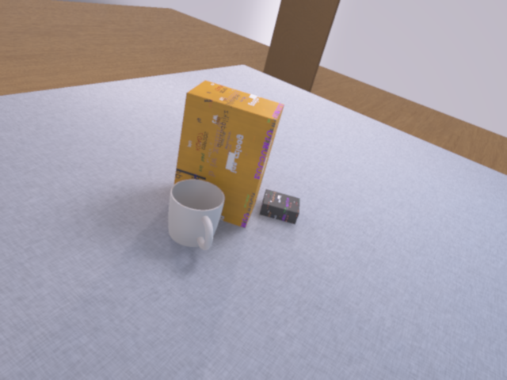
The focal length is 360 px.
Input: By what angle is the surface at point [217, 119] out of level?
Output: 90 deg.
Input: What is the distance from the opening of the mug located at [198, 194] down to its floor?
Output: 7 cm.
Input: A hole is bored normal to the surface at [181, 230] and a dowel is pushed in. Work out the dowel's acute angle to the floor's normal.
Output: 86 deg.
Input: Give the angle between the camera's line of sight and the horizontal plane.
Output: 32 deg.
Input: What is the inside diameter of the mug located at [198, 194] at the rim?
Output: 7 cm.
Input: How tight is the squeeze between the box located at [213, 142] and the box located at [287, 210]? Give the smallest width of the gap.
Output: 1 cm.
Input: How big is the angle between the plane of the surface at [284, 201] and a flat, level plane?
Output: 0 deg.
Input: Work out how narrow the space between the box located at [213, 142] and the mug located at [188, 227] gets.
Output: 1 cm.
